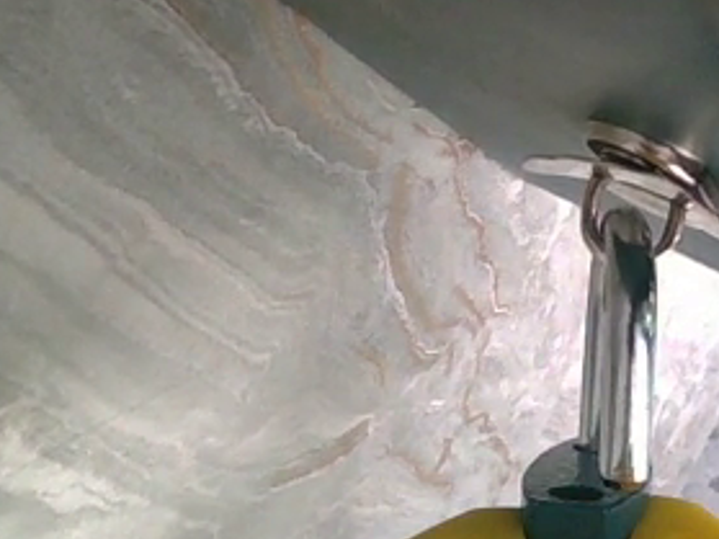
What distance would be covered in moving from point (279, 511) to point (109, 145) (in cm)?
8.1

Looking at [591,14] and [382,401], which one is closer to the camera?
[591,14]

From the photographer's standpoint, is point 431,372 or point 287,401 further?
point 431,372

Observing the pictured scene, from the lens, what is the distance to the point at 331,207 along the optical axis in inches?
5.29

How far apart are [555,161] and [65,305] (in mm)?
51

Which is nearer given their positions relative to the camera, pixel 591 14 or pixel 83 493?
pixel 591 14

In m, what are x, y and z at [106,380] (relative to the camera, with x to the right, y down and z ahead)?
(-0.026, 0.011, 0.115)

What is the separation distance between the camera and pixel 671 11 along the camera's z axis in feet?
0.198

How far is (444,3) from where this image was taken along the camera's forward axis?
7.9 cm

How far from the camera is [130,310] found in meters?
0.113

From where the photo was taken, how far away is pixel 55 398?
110 mm

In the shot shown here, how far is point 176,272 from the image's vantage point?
0.116 meters

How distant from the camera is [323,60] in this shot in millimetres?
118

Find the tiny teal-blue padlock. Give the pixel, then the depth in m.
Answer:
[581, 478], 0.085 m

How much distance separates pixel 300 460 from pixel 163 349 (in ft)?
0.153

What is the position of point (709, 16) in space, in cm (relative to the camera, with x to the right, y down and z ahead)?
(2.1, -1.5, 5.8)

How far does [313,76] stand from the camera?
118mm

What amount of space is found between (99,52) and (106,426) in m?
0.045
